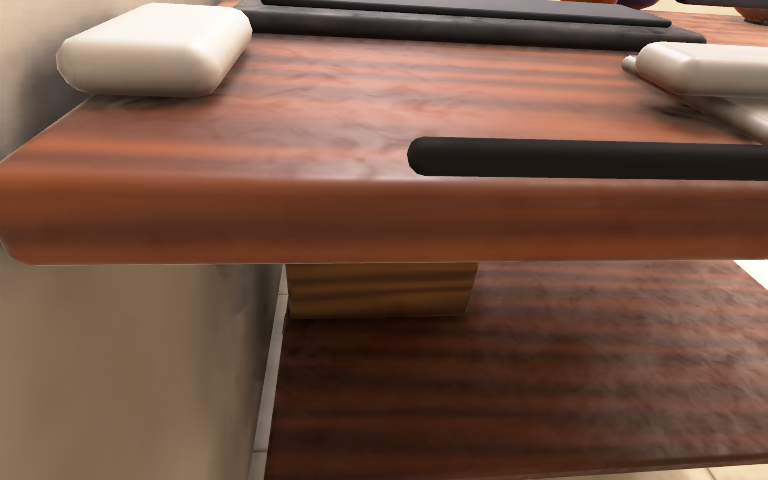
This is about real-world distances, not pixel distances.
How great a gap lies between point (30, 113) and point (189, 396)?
0.36m

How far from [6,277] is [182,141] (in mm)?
122

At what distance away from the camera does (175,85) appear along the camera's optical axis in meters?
0.24

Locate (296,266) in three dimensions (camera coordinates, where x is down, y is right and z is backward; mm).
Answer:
(42, -138, -657)

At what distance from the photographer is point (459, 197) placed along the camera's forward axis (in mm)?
194

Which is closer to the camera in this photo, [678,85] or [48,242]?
[48,242]

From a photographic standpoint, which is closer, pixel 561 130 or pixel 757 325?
pixel 561 130

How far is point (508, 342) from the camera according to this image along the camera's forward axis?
72.1 cm

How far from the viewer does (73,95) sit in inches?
10.95

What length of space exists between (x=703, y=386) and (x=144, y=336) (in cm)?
80.7

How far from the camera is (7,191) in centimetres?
17.3

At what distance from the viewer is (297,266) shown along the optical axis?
658 mm

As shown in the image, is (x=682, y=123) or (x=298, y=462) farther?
(x=298, y=462)

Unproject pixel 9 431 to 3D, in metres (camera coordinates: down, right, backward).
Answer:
(0.103, -0.201, -0.224)

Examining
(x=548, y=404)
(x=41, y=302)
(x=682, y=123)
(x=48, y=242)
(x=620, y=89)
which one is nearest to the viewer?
(x=48, y=242)

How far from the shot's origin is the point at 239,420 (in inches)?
29.01

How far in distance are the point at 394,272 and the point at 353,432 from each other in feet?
0.81

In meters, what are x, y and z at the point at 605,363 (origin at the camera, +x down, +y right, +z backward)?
(0.207, 0.372, -0.698)

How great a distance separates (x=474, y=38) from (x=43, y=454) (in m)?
0.47

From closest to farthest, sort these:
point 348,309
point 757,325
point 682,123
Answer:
point 682,123 < point 348,309 < point 757,325

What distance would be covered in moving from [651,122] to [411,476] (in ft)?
1.59

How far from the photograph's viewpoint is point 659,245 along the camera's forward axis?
0.22m

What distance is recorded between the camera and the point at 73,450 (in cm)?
27.7
